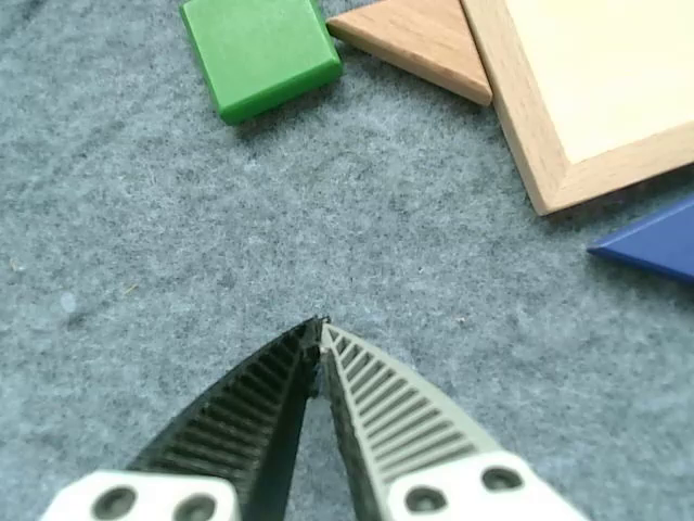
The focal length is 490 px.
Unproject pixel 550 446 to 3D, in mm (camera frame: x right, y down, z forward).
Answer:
(52, 48, 126)

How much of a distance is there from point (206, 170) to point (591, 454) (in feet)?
0.419

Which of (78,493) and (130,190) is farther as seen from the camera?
(130,190)

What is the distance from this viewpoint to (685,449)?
122 millimetres

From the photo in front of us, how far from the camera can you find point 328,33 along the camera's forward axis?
0.427 feet

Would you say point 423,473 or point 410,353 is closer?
point 423,473

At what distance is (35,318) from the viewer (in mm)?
143

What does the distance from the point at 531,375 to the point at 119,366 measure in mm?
113

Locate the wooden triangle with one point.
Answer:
[419,45]

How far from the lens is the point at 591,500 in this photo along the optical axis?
0.124 meters

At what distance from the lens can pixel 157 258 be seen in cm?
14.1

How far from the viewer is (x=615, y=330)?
0.126 m

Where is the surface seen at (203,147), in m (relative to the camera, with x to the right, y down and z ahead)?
(-0.041, -0.032, 0.141)

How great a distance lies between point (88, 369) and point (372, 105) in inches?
4.33

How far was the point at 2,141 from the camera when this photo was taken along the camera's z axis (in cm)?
14.8

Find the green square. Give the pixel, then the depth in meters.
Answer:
(259, 49), 0.130 meters

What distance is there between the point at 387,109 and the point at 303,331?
0.065 meters

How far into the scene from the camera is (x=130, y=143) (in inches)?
5.65
